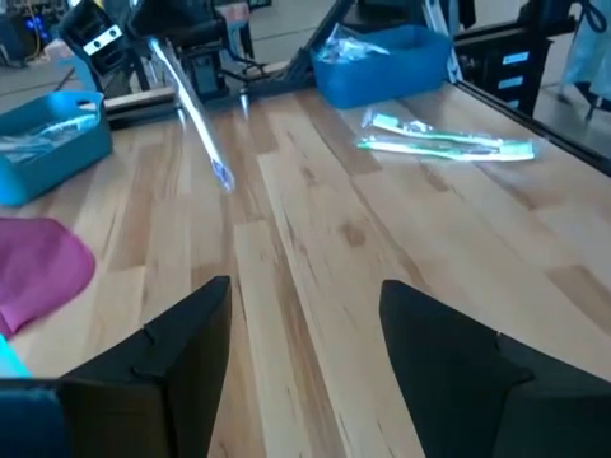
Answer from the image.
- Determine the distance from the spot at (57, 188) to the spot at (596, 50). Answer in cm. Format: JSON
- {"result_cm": 273.6}
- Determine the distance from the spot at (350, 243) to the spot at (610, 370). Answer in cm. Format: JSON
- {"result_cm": 19.7}
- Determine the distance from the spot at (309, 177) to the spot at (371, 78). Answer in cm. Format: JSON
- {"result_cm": 21.5}
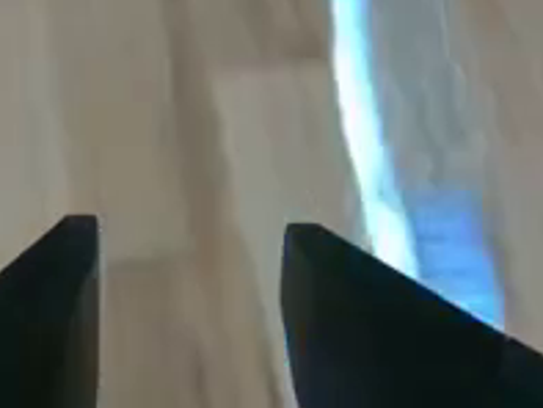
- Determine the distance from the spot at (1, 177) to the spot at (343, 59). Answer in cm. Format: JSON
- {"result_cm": 10.2}
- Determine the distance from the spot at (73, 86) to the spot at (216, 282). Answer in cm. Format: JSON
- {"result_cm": 7.0}
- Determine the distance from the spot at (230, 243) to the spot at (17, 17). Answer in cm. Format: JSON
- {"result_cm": 9.4}
